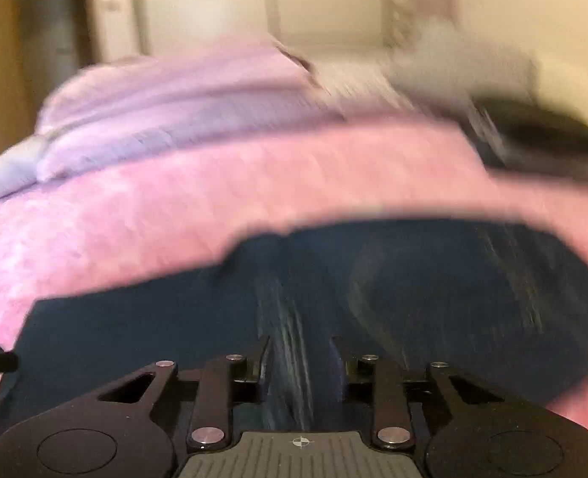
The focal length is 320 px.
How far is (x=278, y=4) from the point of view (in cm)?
158.4

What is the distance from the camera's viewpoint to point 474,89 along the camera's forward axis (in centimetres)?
58.7

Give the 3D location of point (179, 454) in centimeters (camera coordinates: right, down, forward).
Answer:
(-2.3, 4.2, 4.8)

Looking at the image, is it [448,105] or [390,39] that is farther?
[390,39]

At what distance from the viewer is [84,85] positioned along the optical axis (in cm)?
50.1

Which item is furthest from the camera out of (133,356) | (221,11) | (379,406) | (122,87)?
(221,11)

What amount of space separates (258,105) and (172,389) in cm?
59.3

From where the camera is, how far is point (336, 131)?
1.916 feet

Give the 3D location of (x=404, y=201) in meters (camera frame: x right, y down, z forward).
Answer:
(0.137, -0.048, 0.369)

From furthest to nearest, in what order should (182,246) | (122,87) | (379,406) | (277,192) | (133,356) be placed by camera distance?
(122,87)
(277,192)
(182,246)
(133,356)
(379,406)

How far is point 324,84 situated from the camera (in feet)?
1.889

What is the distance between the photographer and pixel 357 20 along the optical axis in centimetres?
168.1

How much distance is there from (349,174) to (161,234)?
0.875 feet

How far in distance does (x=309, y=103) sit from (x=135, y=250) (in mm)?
441

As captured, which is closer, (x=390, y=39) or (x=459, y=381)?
(x=459, y=381)

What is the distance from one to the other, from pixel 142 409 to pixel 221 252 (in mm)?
262

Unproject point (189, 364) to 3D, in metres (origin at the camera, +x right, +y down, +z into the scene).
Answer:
(-0.072, 0.085, 0.193)

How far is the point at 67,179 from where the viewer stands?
22.59 inches

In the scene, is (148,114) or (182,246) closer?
(182,246)

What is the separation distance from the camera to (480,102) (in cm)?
50.7

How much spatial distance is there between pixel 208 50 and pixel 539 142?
2.094 feet

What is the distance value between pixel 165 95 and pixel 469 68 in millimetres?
695

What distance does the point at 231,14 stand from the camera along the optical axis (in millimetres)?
1583
